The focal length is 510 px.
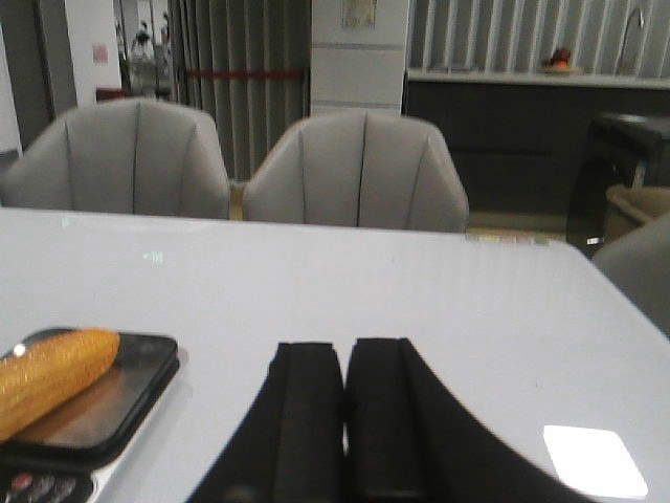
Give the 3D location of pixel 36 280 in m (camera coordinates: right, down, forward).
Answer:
(-0.378, 0.052, 0.665)

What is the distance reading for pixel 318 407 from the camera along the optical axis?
92 millimetres

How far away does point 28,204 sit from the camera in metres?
1.113

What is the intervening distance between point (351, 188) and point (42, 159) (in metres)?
0.679

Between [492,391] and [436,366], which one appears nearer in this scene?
[492,391]

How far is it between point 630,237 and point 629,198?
943mm

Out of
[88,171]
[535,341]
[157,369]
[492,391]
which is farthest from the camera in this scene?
[88,171]

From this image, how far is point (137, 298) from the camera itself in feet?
2.050

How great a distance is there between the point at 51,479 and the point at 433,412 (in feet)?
1.087

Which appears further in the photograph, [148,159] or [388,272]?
[148,159]

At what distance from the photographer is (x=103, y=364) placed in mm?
397

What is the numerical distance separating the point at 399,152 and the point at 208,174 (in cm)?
42.0

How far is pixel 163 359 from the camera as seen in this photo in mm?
428

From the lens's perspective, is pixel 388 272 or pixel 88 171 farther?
pixel 88 171

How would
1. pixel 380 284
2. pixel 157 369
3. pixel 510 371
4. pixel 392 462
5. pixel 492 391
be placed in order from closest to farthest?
1. pixel 392 462
2. pixel 157 369
3. pixel 492 391
4. pixel 510 371
5. pixel 380 284

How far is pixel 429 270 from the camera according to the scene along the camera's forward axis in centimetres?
72.8

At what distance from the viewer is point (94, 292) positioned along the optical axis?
63.4cm

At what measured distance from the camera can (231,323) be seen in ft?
1.871

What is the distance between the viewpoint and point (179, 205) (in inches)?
46.34

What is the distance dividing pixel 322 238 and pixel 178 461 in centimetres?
50.3

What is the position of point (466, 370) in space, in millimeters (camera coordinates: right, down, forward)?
(130, 126, 499)

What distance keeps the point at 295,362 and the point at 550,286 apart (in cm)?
65.4

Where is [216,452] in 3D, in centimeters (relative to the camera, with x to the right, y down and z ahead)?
(-8.5, 15.7, 38.3)
